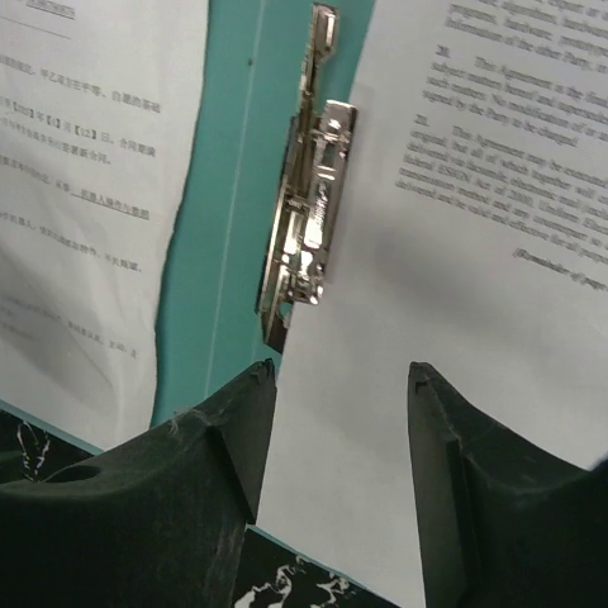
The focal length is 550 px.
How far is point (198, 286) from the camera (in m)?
0.237
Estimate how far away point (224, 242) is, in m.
0.225
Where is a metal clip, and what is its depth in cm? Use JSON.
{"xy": [322, 133], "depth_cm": 18.6}
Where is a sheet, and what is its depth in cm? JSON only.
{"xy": [12, 104], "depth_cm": 23.5}
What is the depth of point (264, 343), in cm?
23.4
